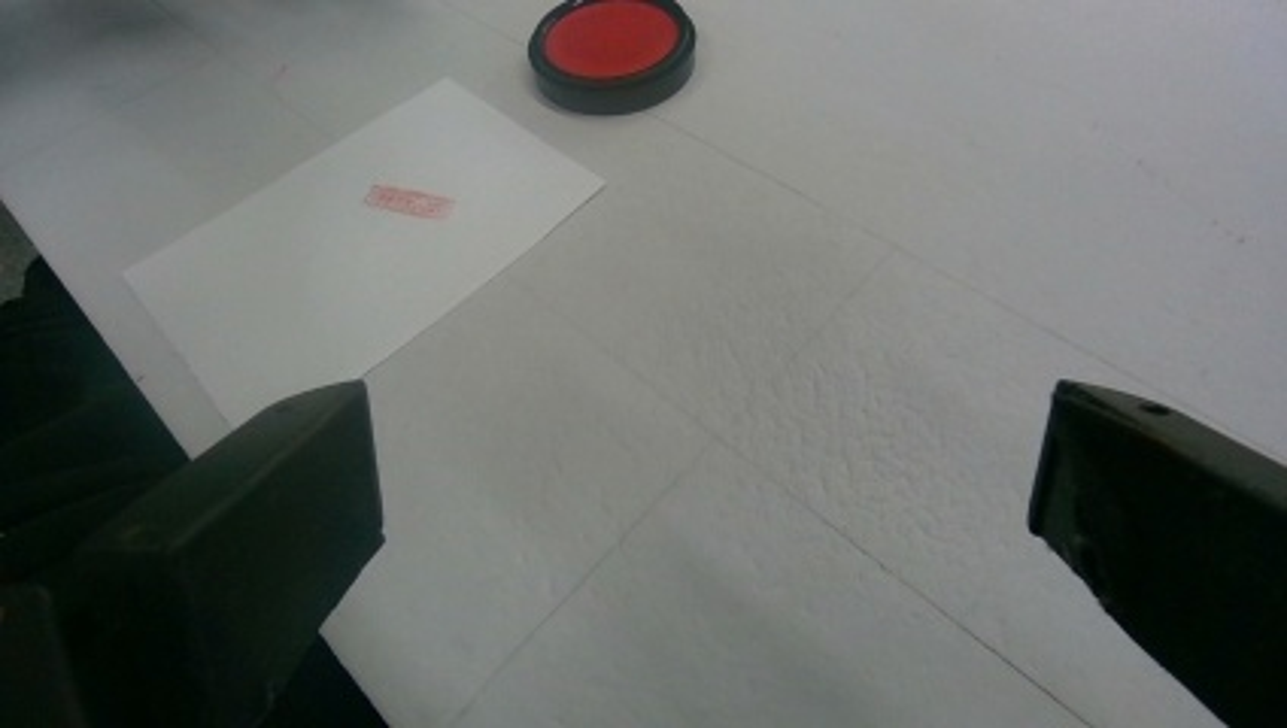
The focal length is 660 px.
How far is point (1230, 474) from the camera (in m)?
0.07
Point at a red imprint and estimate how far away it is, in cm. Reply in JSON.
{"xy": [414, 204], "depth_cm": 24.4}
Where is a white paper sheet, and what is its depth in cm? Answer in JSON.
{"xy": [286, 295], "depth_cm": 22.6}
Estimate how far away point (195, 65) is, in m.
0.30
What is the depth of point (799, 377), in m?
0.20
